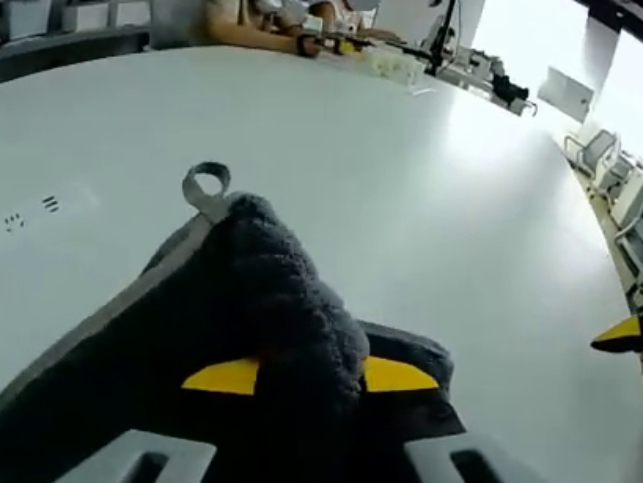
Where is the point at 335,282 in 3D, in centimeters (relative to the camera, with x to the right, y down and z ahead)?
(1.1, 3.1, 25.1)

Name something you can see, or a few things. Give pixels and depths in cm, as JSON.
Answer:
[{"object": "white table", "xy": [428, 191], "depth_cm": 40.7}, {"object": "dark grey towel", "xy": [253, 299], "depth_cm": 10.1}]

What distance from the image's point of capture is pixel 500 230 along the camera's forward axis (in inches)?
14.75

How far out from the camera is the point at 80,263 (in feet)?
0.646

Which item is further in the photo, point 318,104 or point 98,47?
point 98,47

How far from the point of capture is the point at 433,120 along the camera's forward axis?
2.330ft

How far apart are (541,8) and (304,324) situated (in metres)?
6.234

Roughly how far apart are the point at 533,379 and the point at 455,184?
307 millimetres

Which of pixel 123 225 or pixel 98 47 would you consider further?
pixel 98 47

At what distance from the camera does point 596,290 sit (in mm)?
323

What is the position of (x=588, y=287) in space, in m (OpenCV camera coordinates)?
(0.342, 0.069, 0.322)

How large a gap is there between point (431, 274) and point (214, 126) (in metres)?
0.333

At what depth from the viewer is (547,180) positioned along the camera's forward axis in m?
0.617

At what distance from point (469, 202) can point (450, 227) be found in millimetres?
88

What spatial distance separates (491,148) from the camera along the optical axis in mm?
664

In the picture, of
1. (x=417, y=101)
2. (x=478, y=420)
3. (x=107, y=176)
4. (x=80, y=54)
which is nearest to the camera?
(x=478, y=420)

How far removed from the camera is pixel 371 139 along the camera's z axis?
0.506 meters

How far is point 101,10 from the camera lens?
50.16 inches
